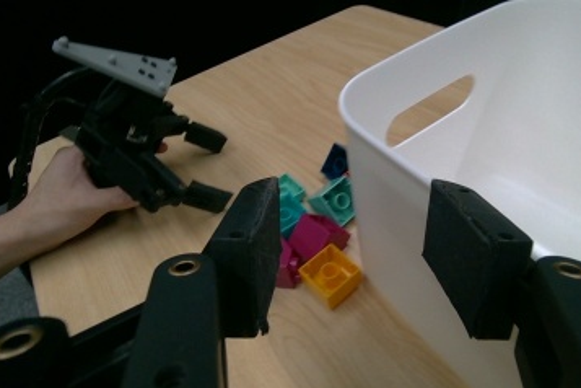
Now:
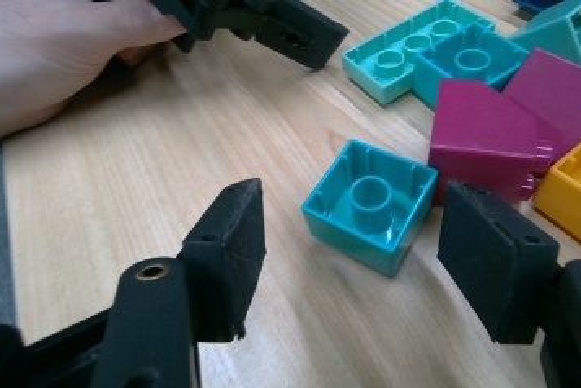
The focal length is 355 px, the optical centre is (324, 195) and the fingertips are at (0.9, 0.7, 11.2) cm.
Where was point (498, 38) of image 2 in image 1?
[296, 202]
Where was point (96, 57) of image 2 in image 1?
[95, 216]
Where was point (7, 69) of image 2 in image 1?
[48, 227]
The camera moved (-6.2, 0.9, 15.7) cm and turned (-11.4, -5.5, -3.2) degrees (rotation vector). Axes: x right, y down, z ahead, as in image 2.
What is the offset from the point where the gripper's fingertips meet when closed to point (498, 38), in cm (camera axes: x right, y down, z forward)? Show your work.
Same point in image 1: (296, 202)
Lens distortion: small
With the camera's turn undone = (296, 202) rotated by (11.4, 5.5, 3.2) degrees = (332, 130)
Parallax in x = 332 − 498 = -166 px
Pixels from centre = 332 − 324 = 8 px
Depth = (focal length × move right − pixels from centre × move ahead) ÷ parallax = (355 × (-6.2) − 8 × 15.7) ÷ (-166) = (-2201 − 125.6) ÷ (-166) = -2326.6 ÷ (-166) = 14.0 cm
Right of the camera = (x − centre x) × depth ÷ focal length = (498 − 324) × 14.0 ÷ 355 = 6.9 cm
Down from the camera = (y − centre y) × depth ÷ focal length = (38 − 195) × 14.0 ÷ 355 = -6.2 cm
Offset = (right, down, depth) − fingertips = (6.9, -6.2, 14.0) − (0.9, 0.7, 11.2) = (6.0, -6.9, 2.8) cm
Between the fingers? no
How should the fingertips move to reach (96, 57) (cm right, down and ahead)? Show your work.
Same point in image 1: (95, 216)
Lens distortion: small
With the camera's turn undone = (95, 216) rotated by (11.4, 5.5, 3.2) degrees = (140, 134)
Parallax in y = 134 − 57 = 77 px
Pixels from centre = 134 − 195 = -61 px
Depth = (focal length × move down − pixels from centre × move ahead) ÷ parallax = (355 × 0.9 − (-61) × 15.7) ÷ 77 = (319.5 − (-957.7)) ÷ 77 = 1277.2 ÷ 77 = 16.6 cm
Right of the camera = (x − centre x) × depth ÷ focal length = (96 − 324) × 16.6 ÷ 355 = -10.7 cm
Down from the camera = (y − centre y) × depth ÷ focal length = (57 − 195) × 16.6 ÷ 355 = -6.5 cm
Offset = (right, down, depth) − fingertips = (-10.7, -6.5, 16.6) − (0.9, 0.7, 11.2) = (-11.6, -7.2, 5.4) cm
Between the fingers? no
